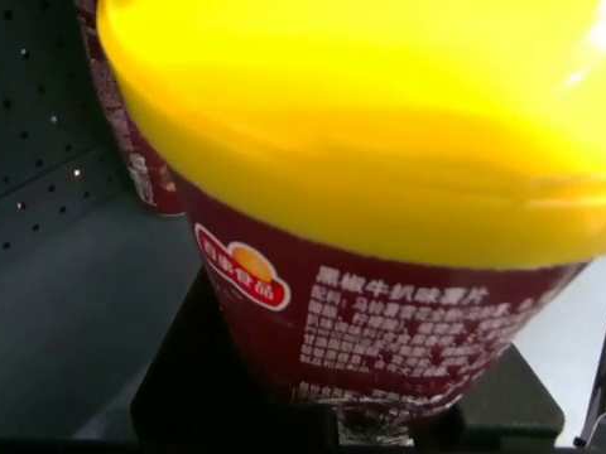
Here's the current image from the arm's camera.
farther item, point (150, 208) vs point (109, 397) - point (150, 208)
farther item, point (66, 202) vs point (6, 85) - point (66, 202)
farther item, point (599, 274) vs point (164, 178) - point (599, 274)
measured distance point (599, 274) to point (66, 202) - 59.2 centimeters
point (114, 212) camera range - 36.0 centimeters
